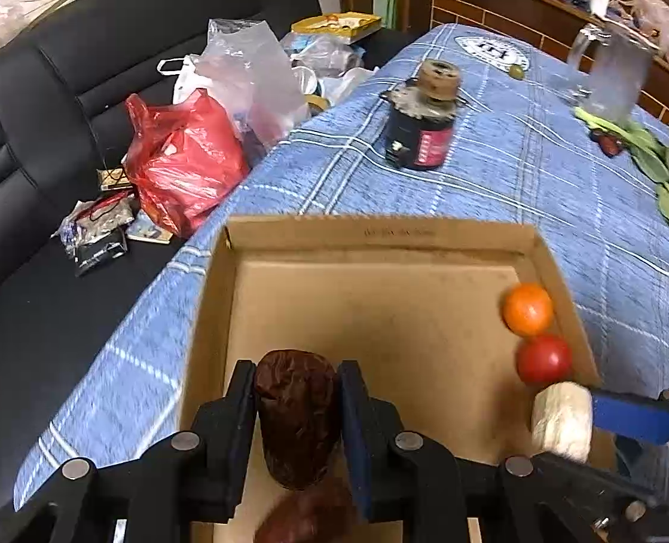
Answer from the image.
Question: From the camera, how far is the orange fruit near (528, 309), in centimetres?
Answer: About 19.3 cm.

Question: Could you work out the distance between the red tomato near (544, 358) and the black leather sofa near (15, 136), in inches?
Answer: About 38.4 in.

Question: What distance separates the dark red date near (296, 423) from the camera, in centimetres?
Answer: About 10.0 cm.

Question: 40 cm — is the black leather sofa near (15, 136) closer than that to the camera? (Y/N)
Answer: N.

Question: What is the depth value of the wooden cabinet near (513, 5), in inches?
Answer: About 28.9 in.

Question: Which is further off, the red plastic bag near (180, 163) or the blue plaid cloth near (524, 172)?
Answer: The red plastic bag.

